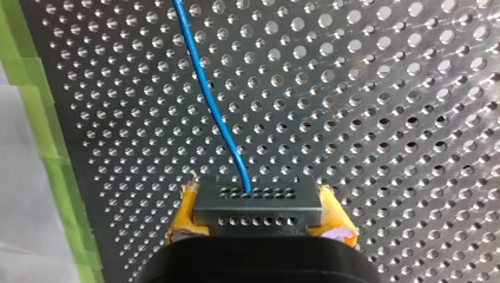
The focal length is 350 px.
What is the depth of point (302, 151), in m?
0.304
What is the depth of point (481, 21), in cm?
23.1
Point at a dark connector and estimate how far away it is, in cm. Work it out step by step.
Pixel: (257, 199)
Opposite edges: (194, 205), (321, 207)
Apparent span = √((321 − 194)² + (207 − 205)²) = 127 px
Real span ≈ 4.0 cm
Depth = focal length × real span / apparent span = 350 × 4.0 / 127 = 11.0 cm
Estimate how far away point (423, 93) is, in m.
0.258
